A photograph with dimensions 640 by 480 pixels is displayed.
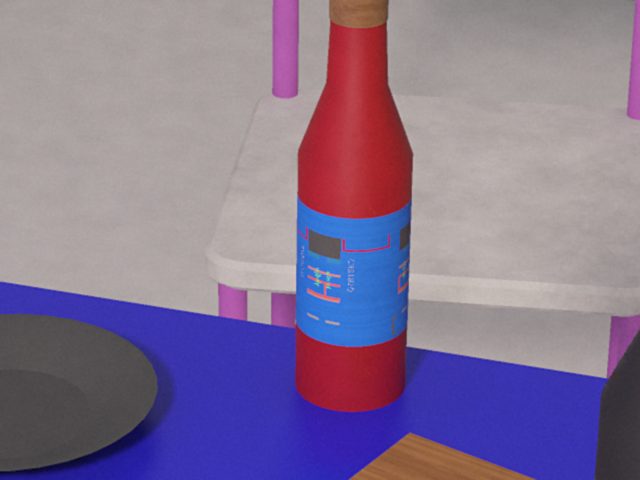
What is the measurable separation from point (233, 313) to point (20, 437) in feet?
3.54

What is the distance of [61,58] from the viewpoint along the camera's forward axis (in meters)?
3.94

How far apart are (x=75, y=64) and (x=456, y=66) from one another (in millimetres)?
598

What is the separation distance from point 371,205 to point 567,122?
1.39m

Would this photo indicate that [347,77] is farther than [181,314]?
No

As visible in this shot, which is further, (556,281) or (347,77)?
(556,281)

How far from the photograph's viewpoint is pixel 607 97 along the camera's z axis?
3.84m

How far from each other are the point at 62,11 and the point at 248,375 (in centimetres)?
281.3

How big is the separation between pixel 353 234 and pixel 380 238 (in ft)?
0.05

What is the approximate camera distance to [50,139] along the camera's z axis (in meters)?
3.67

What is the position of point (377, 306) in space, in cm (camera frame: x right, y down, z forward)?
(3.0, 3.5, 130.7)

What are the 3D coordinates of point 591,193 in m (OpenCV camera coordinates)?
(0.270, -0.046, 2.488)

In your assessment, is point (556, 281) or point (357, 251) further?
point (556, 281)

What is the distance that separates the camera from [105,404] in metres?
1.32

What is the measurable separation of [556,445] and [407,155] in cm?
17.1

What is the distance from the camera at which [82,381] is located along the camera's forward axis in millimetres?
1346

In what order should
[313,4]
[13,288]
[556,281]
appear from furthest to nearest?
[313,4] → [556,281] → [13,288]

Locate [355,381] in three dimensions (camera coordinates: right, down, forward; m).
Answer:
(0.019, 0.075, 1.325)

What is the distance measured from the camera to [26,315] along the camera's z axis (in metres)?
1.38

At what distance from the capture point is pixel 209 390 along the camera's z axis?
4.433ft

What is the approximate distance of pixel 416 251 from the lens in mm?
2372

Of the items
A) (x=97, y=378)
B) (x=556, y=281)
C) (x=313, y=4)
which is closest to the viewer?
(x=97, y=378)

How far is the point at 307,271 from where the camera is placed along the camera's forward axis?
1.31m
